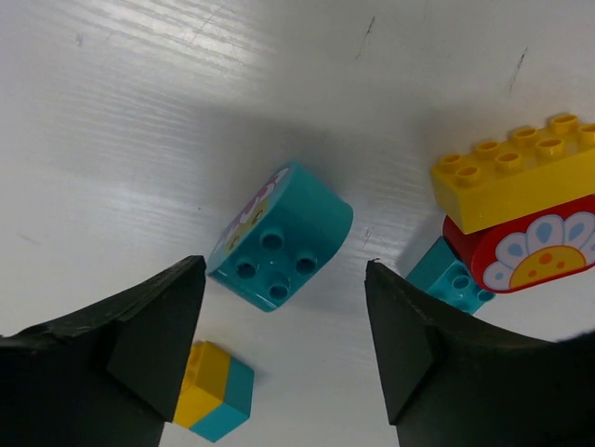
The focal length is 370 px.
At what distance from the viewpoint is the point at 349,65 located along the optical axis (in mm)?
146

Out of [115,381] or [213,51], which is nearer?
[115,381]

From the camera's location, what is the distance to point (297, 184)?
0.135 metres

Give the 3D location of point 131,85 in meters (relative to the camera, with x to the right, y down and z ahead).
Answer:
(-0.067, -0.057, 0.147)

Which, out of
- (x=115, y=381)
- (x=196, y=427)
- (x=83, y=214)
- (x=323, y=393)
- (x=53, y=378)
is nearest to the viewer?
(x=53, y=378)

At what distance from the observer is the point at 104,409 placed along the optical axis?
7.5 centimetres

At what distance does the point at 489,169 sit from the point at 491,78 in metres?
0.039

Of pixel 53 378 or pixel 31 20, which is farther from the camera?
pixel 31 20

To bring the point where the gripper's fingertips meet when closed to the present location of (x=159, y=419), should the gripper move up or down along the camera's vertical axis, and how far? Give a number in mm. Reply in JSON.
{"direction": "down", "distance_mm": 39}

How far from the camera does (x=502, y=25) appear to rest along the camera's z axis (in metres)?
0.141

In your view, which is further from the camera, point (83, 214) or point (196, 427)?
point (196, 427)

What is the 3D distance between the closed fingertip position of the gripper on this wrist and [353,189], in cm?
5.1

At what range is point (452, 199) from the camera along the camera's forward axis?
0.150 metres

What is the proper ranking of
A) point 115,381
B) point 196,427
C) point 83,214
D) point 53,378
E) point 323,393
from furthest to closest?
point 323,393 → point 196,427 → point 83,214 → point 115,381 → point 53,378

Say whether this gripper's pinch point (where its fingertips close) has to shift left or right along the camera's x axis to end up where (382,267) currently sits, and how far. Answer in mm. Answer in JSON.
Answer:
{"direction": "right", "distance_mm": 37}

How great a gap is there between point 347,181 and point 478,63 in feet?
0.233

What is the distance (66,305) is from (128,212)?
72 millimetres

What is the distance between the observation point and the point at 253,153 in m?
0.161

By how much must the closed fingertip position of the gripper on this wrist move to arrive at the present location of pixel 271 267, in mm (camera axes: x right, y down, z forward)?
(-4, -1, -12)

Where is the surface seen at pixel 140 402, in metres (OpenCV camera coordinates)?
(-0.040, 0.044, 0.092)

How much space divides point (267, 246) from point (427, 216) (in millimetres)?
88

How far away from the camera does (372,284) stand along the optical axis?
134mm

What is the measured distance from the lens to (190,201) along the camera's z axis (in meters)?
0.171

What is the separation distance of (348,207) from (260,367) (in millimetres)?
130

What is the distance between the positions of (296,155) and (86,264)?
0.121m

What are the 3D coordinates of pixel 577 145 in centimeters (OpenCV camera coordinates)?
(10.7, -3.1, 13.8)

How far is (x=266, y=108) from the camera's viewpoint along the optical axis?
15.2cm
